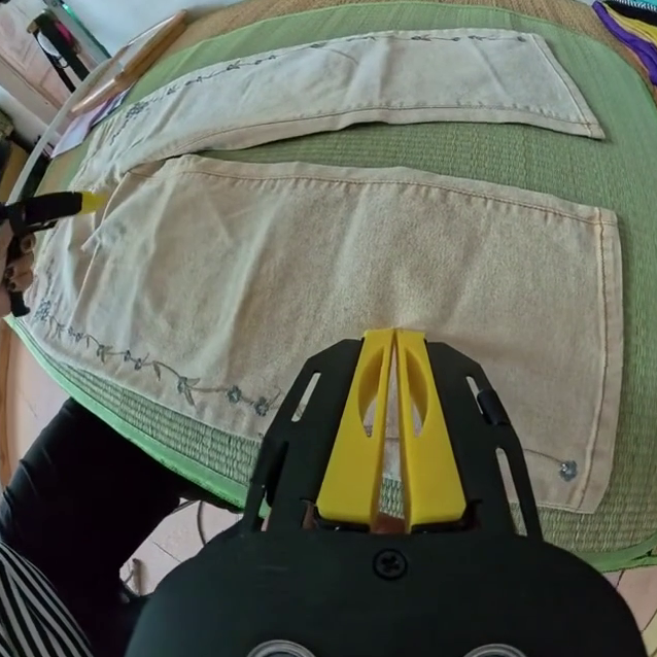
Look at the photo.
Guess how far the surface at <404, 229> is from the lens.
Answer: 0.213m
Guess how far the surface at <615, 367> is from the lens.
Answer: 0.135m
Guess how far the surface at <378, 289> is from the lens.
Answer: 0.214m
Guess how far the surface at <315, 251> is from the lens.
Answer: 0.238m
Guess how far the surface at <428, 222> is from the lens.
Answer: 0.209m
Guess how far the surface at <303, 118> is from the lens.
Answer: 0.297m
